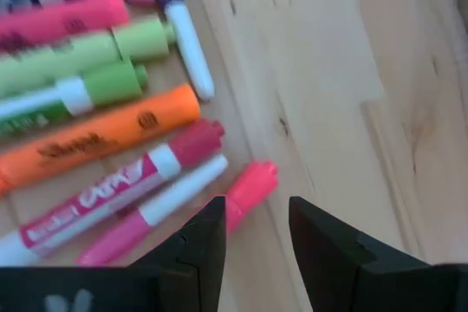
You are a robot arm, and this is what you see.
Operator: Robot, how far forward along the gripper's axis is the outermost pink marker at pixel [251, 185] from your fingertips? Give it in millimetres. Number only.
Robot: 36
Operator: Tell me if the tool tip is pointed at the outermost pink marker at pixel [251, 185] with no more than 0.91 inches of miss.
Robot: Yes
